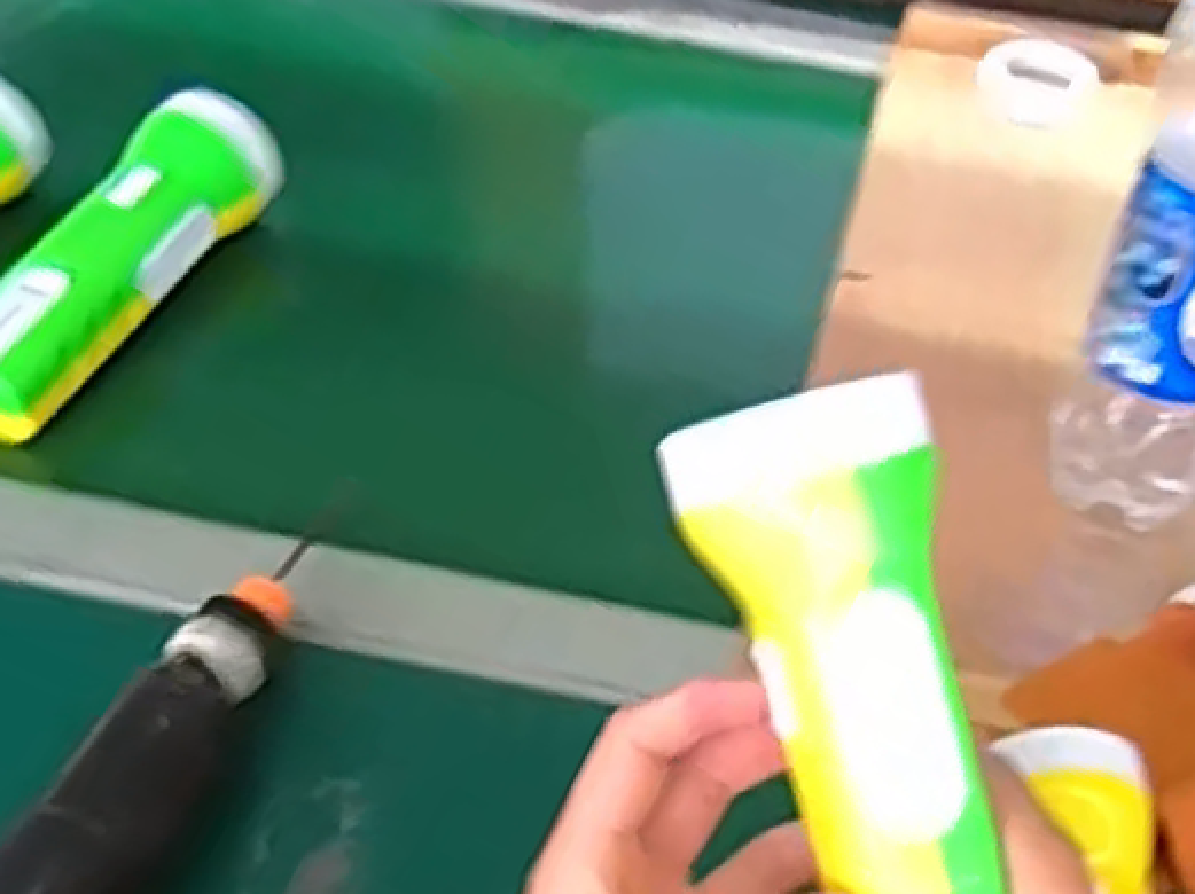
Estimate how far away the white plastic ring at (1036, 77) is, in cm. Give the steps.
Opposite edges: (974, 80), (1100, 80)
Physical size ≈ 6.4 cm
Size in pixels = 1100 − 974 = 126 px
Focal length ≈ 1490 px
Distance = focal length × physical size ÷ size in pixels = 1490 × 6.4 ÷ 126 = 75.7 cm
